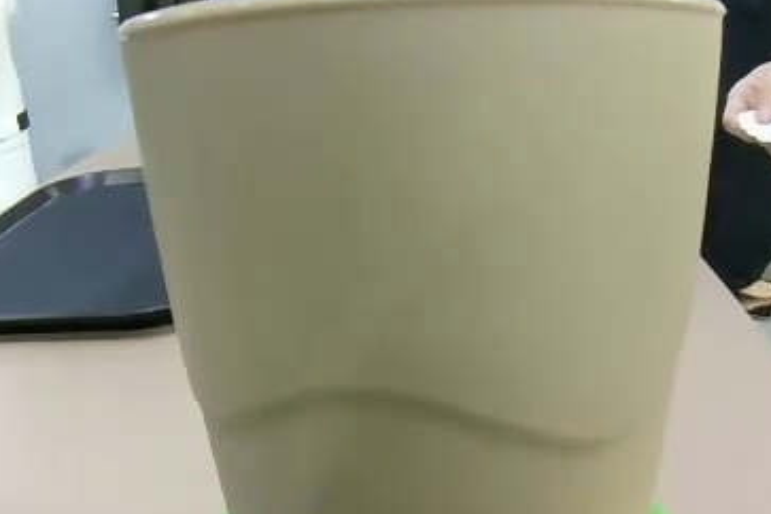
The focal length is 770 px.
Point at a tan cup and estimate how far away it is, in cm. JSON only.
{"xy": [427, 192], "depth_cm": 6.8}
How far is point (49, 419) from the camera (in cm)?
32.5
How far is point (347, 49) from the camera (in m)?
0.062
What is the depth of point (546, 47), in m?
0.063
